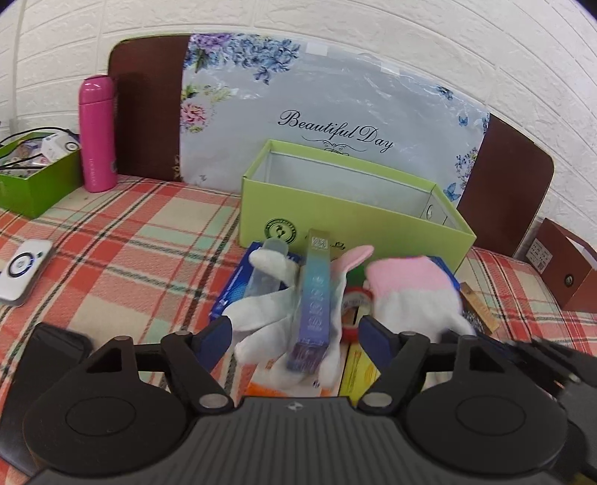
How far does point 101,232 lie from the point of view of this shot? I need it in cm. 26.9
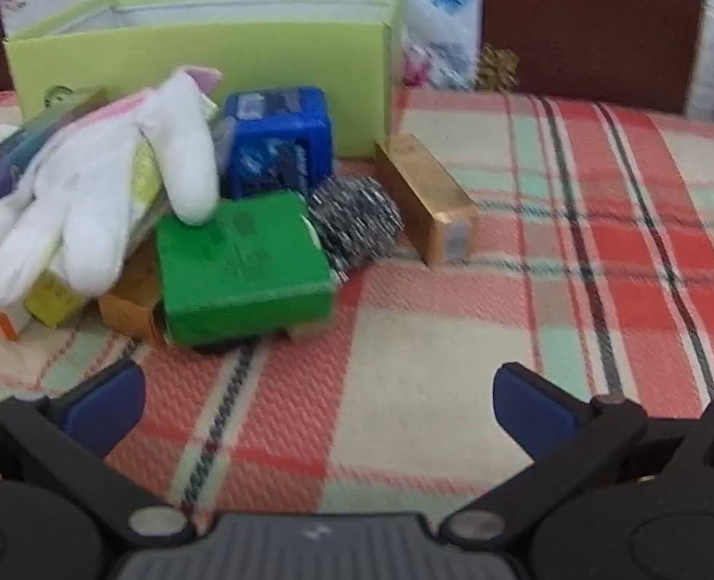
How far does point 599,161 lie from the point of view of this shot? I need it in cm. 32.7
